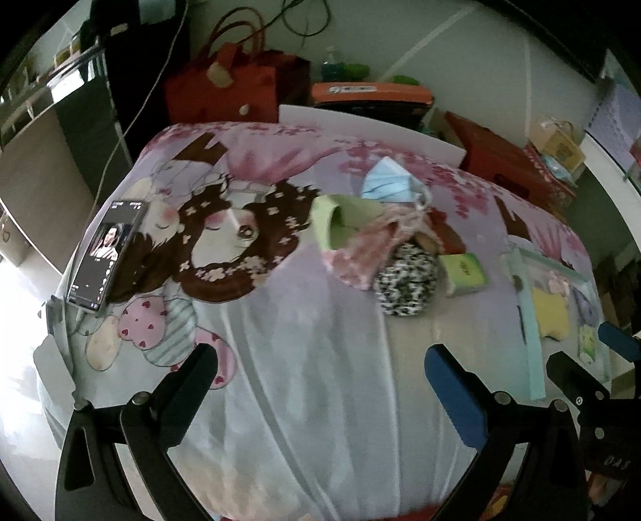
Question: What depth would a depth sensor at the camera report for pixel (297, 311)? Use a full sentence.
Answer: Pixel (297, 311) has a depth from the camera of 23.1 cm.

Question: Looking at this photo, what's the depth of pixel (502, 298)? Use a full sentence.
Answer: The range from the camera to pixel (502, 298) is 26.9 cm.

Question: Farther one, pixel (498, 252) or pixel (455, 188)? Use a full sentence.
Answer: Seen from the camera, of pixel (498, 252) and pixel (455, 188) the further one is pixel (455, 188).

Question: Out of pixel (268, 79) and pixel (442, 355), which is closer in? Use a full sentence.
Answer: Depth-wise, of pixel (268, 79) and pixel (442, 355), the nearer is pixel (442, 355).

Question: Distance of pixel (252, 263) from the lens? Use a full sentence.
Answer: The distance between the lens and pixel (252, 263) is 25.2 cm.

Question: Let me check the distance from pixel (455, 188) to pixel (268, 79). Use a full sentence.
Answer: distance from pixel (455, 188) to pixel (268, 79) is roughly 41.3 cm

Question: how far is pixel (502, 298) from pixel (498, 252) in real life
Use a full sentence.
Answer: The distance of pixel (498, 252) from pixel (502, 298) is about 8.7 cm.

